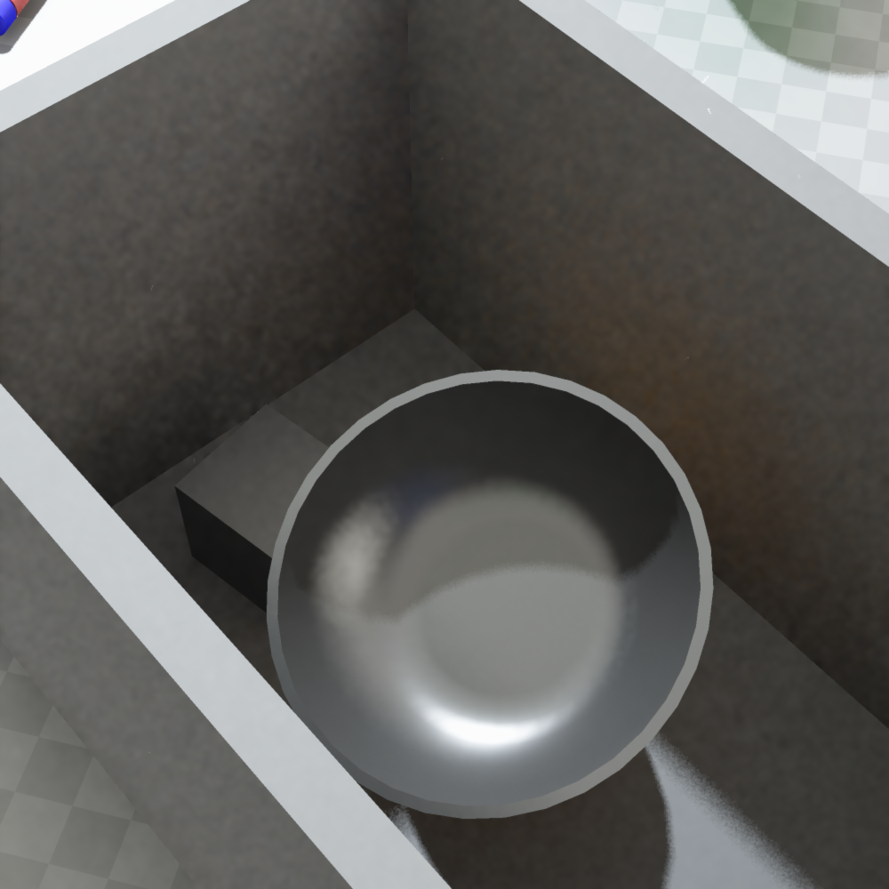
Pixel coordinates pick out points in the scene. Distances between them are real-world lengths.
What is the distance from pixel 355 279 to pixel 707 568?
0.206m

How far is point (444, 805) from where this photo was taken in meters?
0.376

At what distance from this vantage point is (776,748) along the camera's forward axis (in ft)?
1.565

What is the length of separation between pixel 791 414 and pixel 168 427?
206mm

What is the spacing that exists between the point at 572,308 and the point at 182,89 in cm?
13.8

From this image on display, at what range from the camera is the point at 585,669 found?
0.405m

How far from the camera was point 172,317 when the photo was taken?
19.14 inches

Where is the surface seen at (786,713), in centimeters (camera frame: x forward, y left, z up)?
(48.4, -10.4, -8.2)

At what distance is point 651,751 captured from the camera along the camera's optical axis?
1.563 feet

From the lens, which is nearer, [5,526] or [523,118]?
[5,526]

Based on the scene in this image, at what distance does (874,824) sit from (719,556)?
0.094 m

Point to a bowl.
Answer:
[490, 594]

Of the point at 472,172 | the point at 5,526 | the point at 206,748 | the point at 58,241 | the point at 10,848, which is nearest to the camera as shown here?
the point at 206,748

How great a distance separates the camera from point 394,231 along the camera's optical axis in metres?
0.538

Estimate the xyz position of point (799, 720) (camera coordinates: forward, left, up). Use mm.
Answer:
(482, -108, -84)

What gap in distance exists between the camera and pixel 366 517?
0.424 m

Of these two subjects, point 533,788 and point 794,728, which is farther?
point 794,728

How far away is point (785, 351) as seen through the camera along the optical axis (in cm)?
41.6
